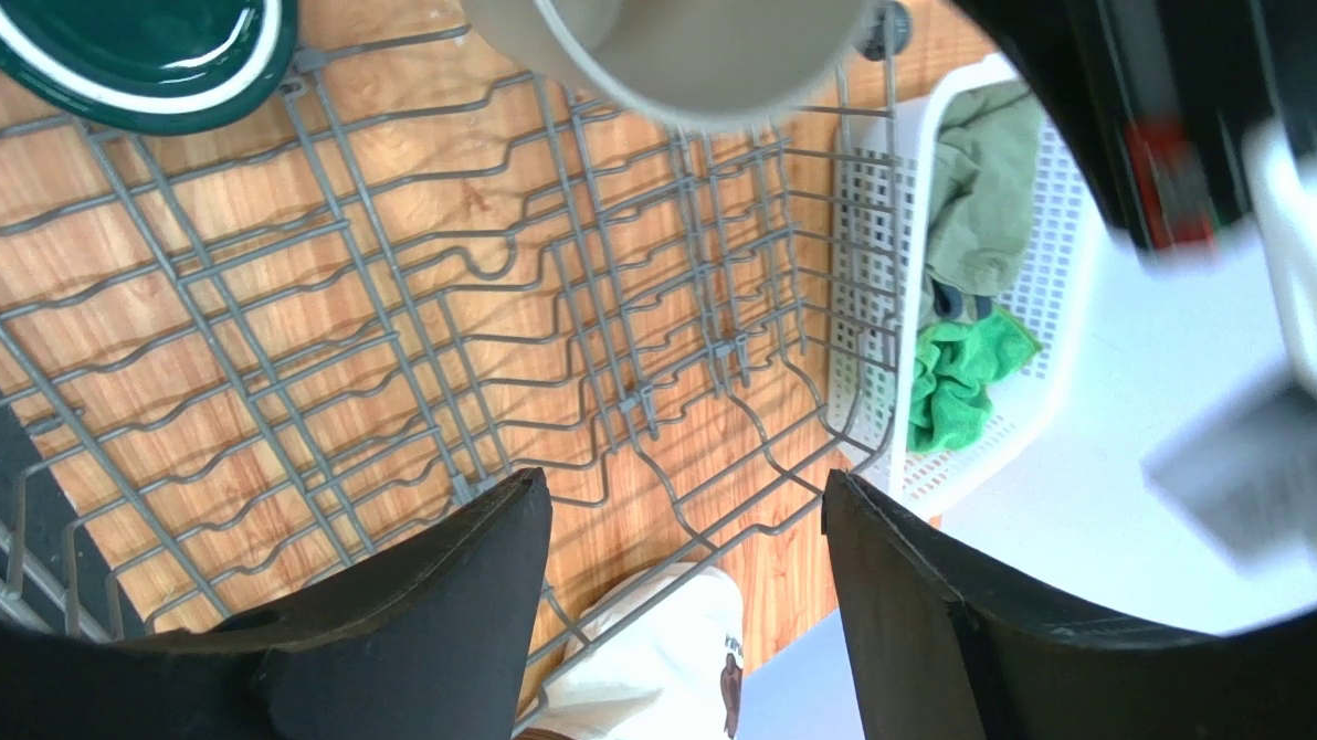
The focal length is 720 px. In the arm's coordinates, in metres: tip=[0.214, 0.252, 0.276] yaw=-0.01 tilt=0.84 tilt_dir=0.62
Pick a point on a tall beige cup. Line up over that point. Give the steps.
Tall beige cup: at (713, 64)
Going straight down, the gripper lands at: (318, 258)
Gap right in the image ≈ 0.050 m
Gap up in the image ≈ 0.079 m
Image right, in the arm's axes = (cos(yaw), sin(yaw)) = (cos(-0.01), sin(-0.01)) = (1.000, -0.010)
Image up, in the arm's axes = (-sin(yaw), cos(yaw)) = (0.010, 1.000)
Move = gap right · image right + gap up · image up = 0.050 · (1.000, -0.010) + 0.079 · (0.010, 1.000) = (0.051, 0.079) m
Target = tip + move = (0.214, 0.252) + (0.051, 0.079) = (0.265, 0.331) m
Length of the move = √(0.051² + 0.079²) = 0.094 m
Lined up before the move (within 0.02 m)? 0.094 ≥ 0.02, so no
